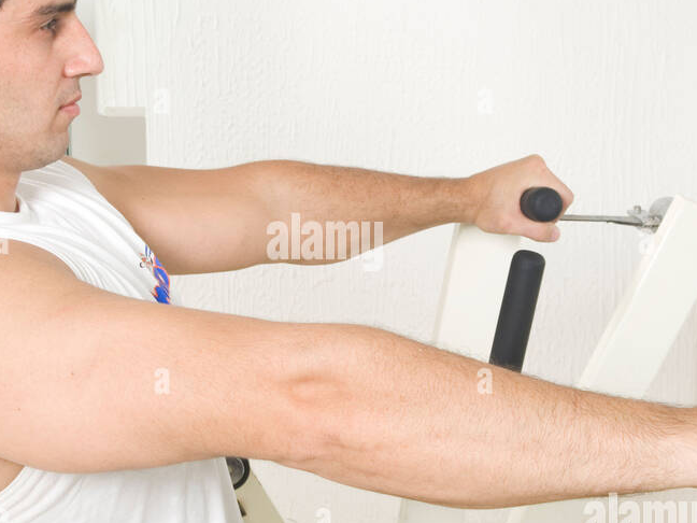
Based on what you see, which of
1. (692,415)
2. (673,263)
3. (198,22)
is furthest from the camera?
(198,22)

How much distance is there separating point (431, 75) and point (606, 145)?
0.40 metres

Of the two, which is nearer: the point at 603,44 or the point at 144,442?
the point at 144,442

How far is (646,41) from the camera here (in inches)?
98.6

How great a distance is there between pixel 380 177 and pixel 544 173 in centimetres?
29

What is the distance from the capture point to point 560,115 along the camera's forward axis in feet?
8.27

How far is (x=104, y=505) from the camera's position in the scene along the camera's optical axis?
1.10 m

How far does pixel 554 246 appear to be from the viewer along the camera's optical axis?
2.59 meters

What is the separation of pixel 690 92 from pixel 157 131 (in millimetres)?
1111

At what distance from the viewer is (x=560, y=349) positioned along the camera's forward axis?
8.66ft

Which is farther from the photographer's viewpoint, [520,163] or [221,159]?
[221,159]

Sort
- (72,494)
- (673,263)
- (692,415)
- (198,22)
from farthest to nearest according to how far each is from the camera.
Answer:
(198,22) > (673,263) > (72,494) > (692,415)

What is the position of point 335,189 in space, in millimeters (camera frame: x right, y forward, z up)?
(-19, 1706, 102)

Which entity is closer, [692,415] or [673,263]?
[692,415]

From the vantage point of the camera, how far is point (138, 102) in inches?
94.2

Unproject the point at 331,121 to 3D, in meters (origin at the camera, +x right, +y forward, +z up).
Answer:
(-0.03, 2.45, 0.29)

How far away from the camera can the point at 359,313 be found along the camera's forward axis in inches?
100

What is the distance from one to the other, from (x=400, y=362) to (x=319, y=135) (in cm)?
158

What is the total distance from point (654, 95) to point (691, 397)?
0.67m

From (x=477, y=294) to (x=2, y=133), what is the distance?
2.12ft

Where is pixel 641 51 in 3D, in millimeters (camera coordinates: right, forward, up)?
(608, 2509, 436)

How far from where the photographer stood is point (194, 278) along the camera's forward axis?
96.2 inches

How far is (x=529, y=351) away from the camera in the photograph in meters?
2.62
